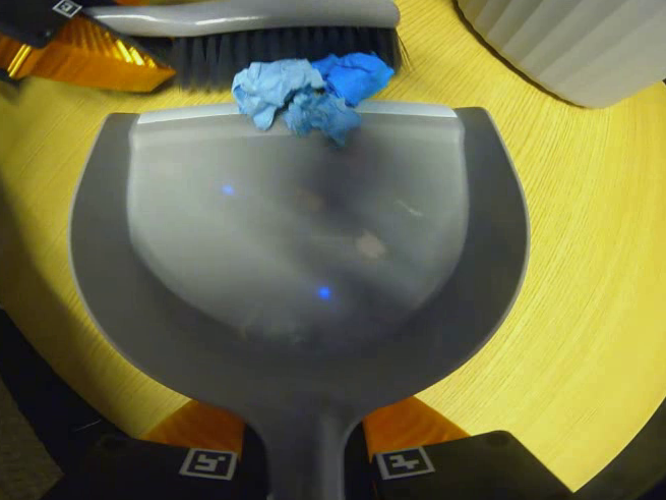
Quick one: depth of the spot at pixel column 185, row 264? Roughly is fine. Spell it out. Six inches
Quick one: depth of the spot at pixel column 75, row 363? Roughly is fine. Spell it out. Seven inches
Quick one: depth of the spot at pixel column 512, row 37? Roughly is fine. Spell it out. Eight inches
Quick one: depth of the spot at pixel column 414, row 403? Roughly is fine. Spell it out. Four inches
